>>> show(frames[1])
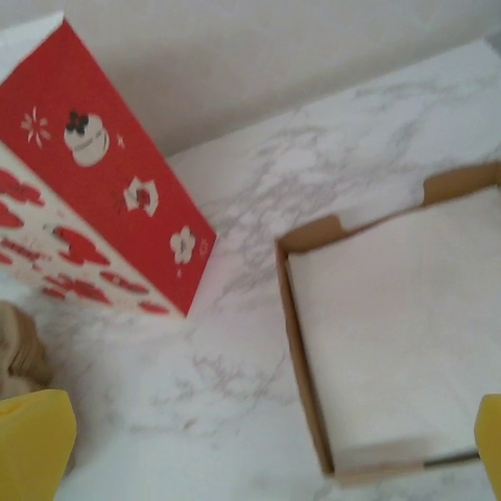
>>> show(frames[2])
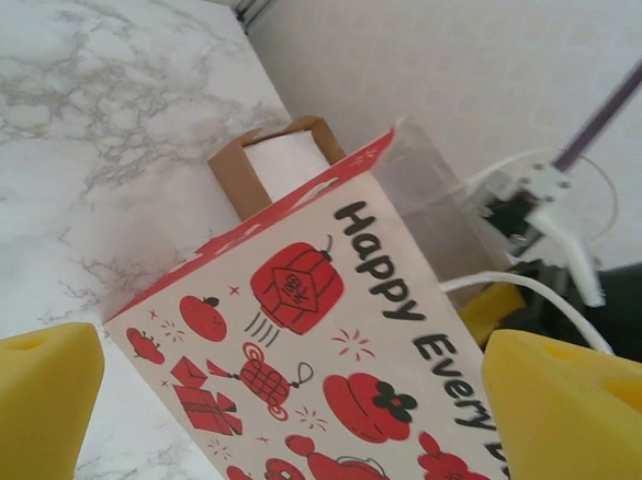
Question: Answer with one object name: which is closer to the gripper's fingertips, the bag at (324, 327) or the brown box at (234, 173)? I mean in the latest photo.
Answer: bag

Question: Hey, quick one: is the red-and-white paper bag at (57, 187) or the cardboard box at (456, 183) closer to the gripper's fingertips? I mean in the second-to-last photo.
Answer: red-and-white paper bag

